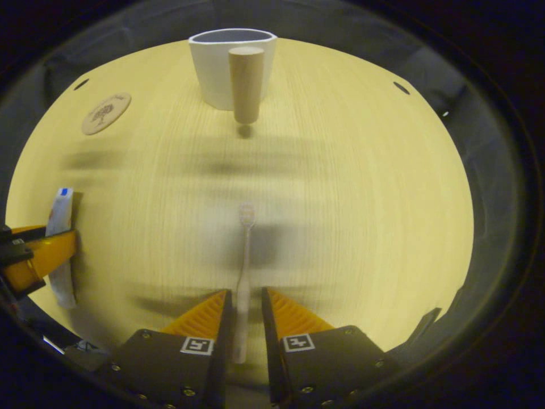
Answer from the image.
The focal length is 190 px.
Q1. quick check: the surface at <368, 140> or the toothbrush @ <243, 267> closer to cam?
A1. the toothbrush @ <243, 267>

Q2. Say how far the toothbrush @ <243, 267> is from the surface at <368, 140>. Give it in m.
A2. 0.218 m

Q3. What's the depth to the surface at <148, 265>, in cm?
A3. 12.7 cm

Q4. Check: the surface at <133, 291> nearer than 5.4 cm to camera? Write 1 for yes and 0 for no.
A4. 0

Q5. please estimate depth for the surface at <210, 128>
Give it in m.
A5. 0.165 m

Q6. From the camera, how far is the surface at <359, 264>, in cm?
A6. 15.9 cm

